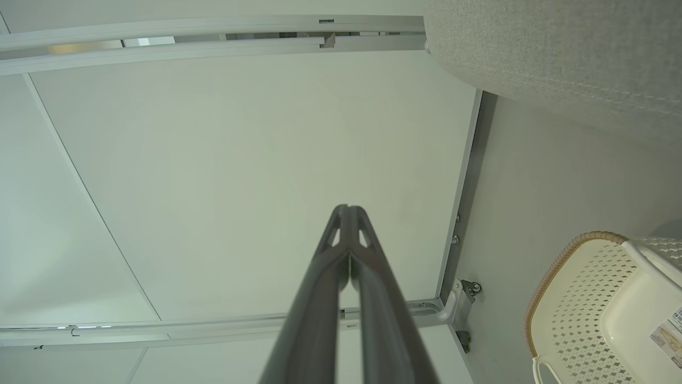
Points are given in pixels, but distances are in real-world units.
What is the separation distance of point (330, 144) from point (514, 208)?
547 millimetres

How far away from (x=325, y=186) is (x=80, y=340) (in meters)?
1.184

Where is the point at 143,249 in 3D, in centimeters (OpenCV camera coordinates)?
(-68.7, 20.7, 89.2)

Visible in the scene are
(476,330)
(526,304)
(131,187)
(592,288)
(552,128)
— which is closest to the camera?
(592,288)

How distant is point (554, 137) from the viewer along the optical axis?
1.854 feet

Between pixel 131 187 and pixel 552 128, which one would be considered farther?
pixel 131 187

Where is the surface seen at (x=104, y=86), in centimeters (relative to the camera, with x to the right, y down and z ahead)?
(-61.5, -27.1, 65.3)

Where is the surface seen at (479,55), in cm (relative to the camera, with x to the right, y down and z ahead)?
(14.8, -14.4, 27.3)

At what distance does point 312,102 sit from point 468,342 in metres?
1.034

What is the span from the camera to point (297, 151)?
773 mm

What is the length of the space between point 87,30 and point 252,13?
40.3cm

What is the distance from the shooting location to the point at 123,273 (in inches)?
36.85

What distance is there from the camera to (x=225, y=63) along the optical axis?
65.3 cm

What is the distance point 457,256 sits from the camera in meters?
1.046

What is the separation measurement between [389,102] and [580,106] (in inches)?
22.28

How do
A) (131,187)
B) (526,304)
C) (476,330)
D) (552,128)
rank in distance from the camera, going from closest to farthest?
(552,128) < (526,304) < (131,187) < (476,330)

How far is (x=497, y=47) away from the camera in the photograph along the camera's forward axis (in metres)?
0.237

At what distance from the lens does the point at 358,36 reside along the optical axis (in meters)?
0.645

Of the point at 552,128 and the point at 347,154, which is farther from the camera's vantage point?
the point at 347,154

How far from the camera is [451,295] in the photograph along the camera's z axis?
36.64 inches

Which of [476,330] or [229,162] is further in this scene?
[476,330]

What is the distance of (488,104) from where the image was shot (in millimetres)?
780

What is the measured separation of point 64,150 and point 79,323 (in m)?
0.807
